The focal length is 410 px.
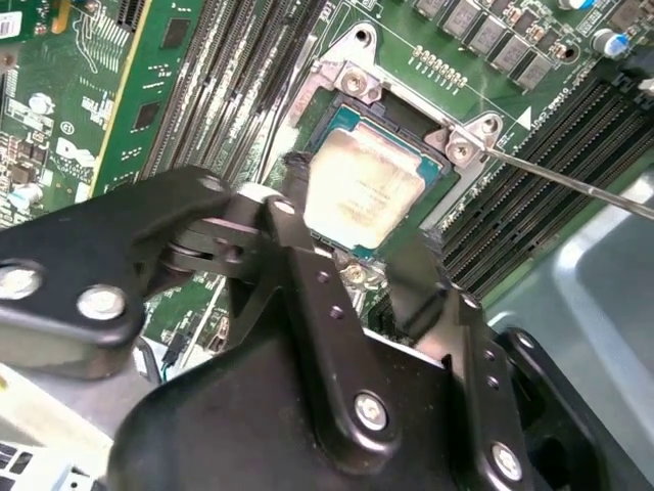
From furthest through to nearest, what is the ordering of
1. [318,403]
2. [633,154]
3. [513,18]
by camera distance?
[633,154], [513,18], [318,403]

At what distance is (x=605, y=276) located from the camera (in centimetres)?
15.5

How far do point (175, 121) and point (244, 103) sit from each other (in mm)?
27

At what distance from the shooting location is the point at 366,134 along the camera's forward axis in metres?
0.147

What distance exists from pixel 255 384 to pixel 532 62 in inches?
5.12

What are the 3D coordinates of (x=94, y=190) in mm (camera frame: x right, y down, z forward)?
(-79, -18, 138)

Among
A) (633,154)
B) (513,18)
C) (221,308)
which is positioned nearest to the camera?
(513,18)

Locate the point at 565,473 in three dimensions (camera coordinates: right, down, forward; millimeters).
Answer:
(52, 49, 86)

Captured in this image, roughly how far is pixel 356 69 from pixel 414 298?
7.9 cm

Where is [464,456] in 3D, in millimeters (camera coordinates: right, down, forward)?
(23, 35, 67)

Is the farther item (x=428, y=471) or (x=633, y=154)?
(x=633, y=154)

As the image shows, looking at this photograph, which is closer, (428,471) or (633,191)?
(428,471)

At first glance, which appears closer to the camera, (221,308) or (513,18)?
(513,18)

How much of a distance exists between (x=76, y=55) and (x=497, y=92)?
151 millimetres

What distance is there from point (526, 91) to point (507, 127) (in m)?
0.013

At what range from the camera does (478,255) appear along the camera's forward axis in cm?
17.8

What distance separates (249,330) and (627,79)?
5.37 inches

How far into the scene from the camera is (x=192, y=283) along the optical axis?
7.96 inches

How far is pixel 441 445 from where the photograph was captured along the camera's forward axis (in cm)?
7.1

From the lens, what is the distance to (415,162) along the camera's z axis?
0.152m

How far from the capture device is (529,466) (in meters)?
0.068

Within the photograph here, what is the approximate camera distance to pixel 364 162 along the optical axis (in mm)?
150

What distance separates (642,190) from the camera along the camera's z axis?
15.7 centimetres
